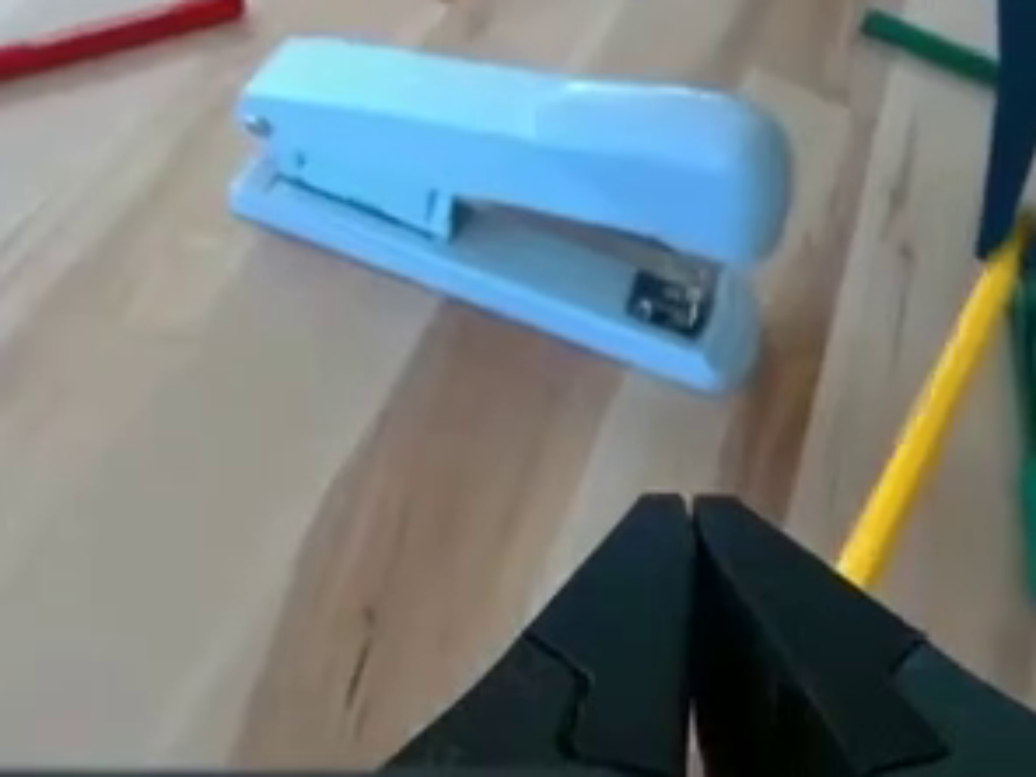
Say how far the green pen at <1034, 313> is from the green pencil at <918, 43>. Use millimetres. 125mm
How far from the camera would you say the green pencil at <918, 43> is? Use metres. 0.380m
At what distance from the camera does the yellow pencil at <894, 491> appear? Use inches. 9.8in
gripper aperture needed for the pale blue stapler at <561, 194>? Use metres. 0.053m
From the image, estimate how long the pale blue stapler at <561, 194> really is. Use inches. 4.3in
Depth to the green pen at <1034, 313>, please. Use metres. 0.298m
